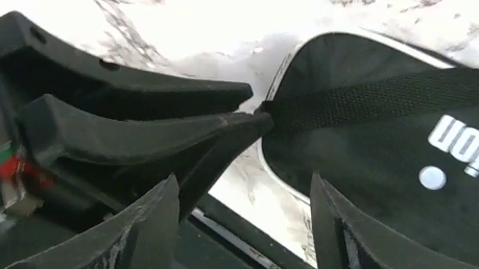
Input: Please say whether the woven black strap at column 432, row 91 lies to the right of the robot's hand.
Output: Yes
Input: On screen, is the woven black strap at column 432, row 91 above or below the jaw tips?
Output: Above
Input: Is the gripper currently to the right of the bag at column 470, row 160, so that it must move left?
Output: No
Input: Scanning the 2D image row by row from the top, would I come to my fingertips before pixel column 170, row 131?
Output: No
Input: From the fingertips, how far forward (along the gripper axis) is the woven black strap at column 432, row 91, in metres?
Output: 0.055 m
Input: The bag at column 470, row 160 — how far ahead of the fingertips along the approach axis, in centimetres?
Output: 2.8 cm
